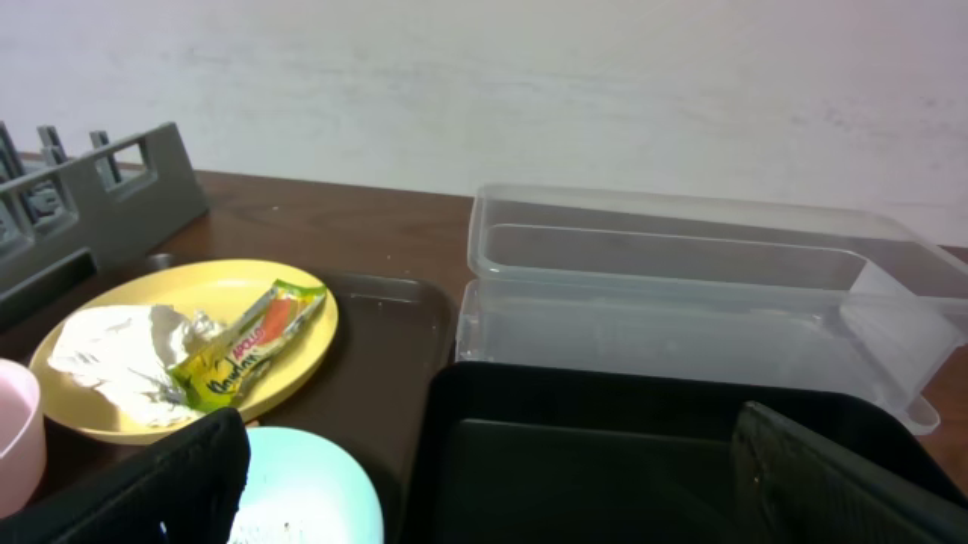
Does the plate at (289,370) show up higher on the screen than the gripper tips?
Yes.

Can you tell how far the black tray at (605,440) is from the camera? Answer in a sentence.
The black tray at (605,440) sits about 30.1 centimeters away.

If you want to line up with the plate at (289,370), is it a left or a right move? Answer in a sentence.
For the plate at (289,370), it's left.

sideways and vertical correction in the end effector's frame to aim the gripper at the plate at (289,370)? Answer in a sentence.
The in-plane displacement from the gripper axis to the plate at (289,370) amounts to 12.8 centimeters left and 12.5 centimeters down.

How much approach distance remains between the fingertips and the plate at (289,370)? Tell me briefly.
Still 19.6 centimeters.

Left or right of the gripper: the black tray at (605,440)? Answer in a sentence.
I'm going with right.

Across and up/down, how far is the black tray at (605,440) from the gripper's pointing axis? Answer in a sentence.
Aligning the claw with the black tray at (605,440) in gripper coordinates takes 7.7 centimeters right and 14.9 centimeters down.

